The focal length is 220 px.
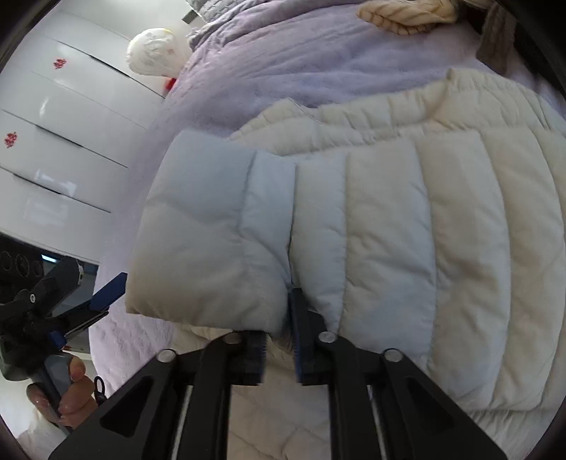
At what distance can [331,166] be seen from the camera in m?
0.144

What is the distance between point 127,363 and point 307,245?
435mm

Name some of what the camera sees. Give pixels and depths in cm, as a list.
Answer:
- cream quilted jacket (406, 219): 11.0 cm
- sleeve (212, 233): 9.6 cm

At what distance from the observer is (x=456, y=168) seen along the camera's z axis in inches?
3.77

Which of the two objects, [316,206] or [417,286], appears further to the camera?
[316,206]

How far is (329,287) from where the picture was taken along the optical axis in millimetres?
117

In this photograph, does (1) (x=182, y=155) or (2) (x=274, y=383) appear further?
(2) (x=274, y=383)

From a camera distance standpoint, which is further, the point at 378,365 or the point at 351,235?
the point at 351,235

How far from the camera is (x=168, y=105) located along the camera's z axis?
68.9 centimetres

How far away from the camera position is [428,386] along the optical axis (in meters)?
0.045

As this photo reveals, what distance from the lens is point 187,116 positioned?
0.445m

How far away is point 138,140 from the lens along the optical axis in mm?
1359

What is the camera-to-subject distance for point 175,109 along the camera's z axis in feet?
1.908

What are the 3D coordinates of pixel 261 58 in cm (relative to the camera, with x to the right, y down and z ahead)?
(-3.5, -40.4, 35.8)

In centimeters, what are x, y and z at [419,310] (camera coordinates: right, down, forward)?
(7.4, 3.6, 9.2)

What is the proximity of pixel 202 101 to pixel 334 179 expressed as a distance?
1.395 ft

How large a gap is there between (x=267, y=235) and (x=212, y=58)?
979 mm

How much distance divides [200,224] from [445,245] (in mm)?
126
